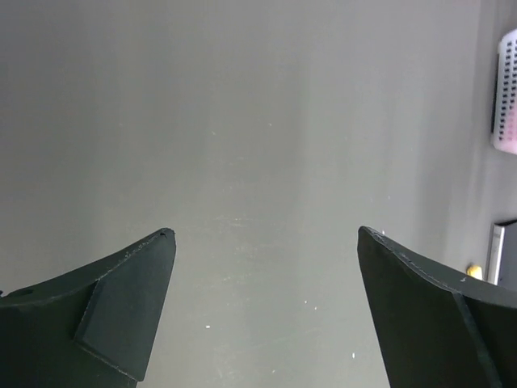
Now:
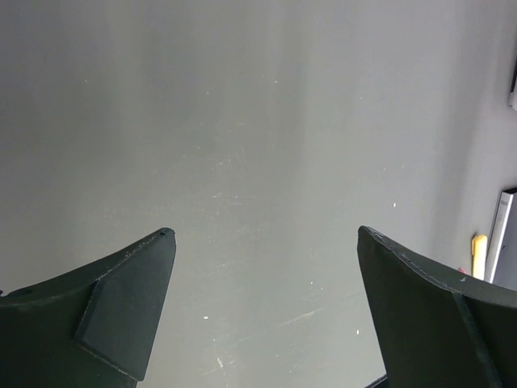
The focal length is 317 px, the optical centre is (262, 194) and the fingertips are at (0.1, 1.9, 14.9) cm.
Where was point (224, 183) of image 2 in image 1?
[226, 207]
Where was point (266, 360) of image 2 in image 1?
[263, 374]
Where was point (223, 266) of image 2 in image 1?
[225, 280]
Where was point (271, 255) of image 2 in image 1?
[269, 273]
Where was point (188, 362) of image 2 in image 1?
[190, 369]
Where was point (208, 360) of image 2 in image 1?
[208, 369]
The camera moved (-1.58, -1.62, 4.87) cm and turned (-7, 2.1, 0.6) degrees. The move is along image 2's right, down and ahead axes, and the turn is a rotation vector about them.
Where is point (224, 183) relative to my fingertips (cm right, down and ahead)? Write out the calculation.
In image 1: (226, 207)
Lens distortion: small
With the camera's turn undone = (226, 207) rotated by (7, -2.1, -0.6) degrees = (214, 169)
Shift in y = 169 - 183 = -14 px
Pixels from centre = 169 - 194 = -25 px
Depth = (focal length * move down - pixels from centre * move ahead) / shift = (317 * (-1.62) - (-25) * 4.87) / (-14) = (-513.54 - (-121.75)) / (-14) = -391.79 / (-14) = 28.0 cm
Right of the camera = (x - centre x) * depth / focal length = (224 - 262) * 28.0 / 317 = -3.4 cm
Down from the camera = (y - centre y) * depth / focal length = (183 - 194) * 28.0 / 317 = -1.0 cm
From the fingertips = (right, down, depth) - fingertips = (-3.4, -1.0, 28.0) - (0.1, 1.9, 14.9) = (-3.5, -2.9, 13.1) cm
Is that point where the fingertips would close? no
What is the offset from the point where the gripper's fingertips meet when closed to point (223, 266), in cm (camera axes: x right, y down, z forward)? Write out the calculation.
In image 1: (225, 280)
Lens distortion: small
With the camera's turn undone = (225, 280) rotated by (7, -2.1, -0.6) degrees = (215, 240)
Shift in y = 240 - 266 = -26 px
Pixels from centre = 240 - 194 = 46 px
Depth = (focal length * move down - pixels from centre * move ahead) / shift = (317 * (-1.62) - 46 * 4.87) / (-26) = (-513.54 - 224.02) / (-26) = -737.56 / (-26) = 28.4 cm
Right of the camera = (x - centre x) * depth / focal length = (223 - 262) * 28.4 / 317 = -3.5 cm
Down from the camera = (y - centre y) * depth / focal length = (266 - 194) * 28.4 / 317 = 6.5 cm
From the fingertips = (right, down, depth) - fingertips = (-3.5, 6.5, 28.4) - (0.1, 1.9, 14.9) = (-3.6, 4.6, 13.5) cm
Is that point where the fingertips would close? no
